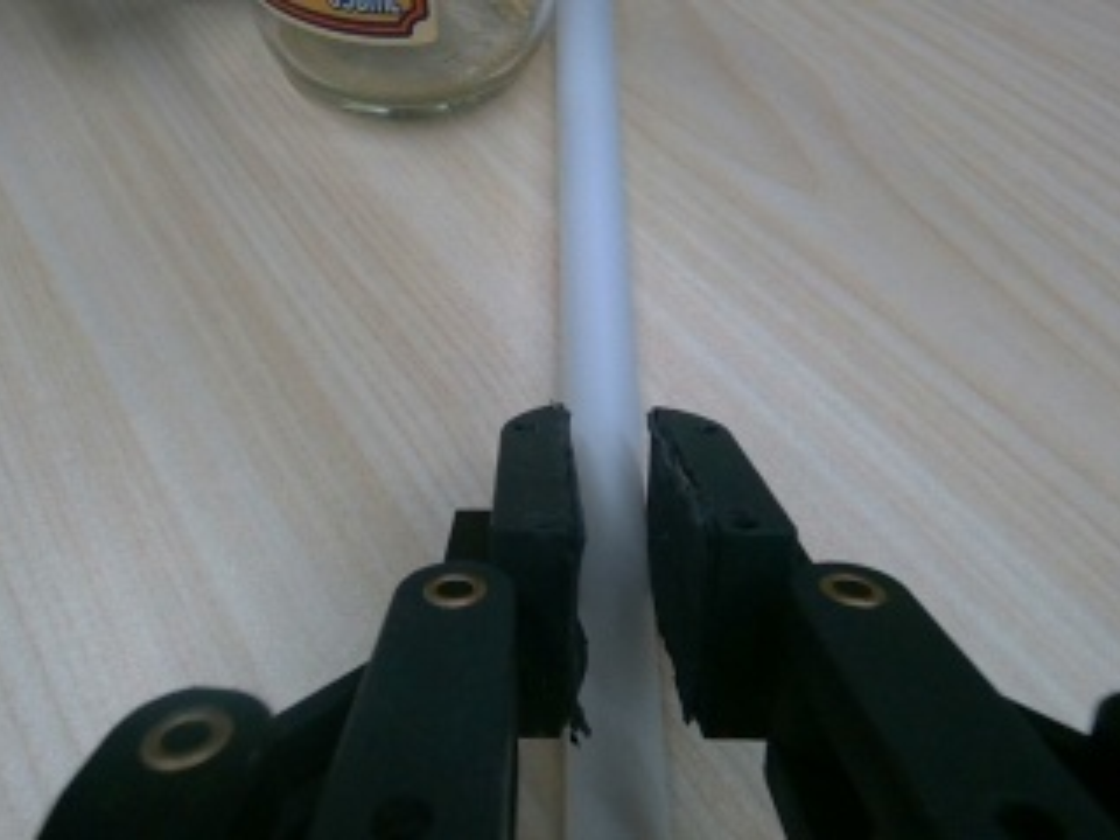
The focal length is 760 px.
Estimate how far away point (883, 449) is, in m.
0.124
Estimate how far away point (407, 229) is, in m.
0.142
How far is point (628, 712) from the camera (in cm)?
8.2
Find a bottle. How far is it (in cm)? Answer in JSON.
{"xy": [386, 57], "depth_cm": 14.0}
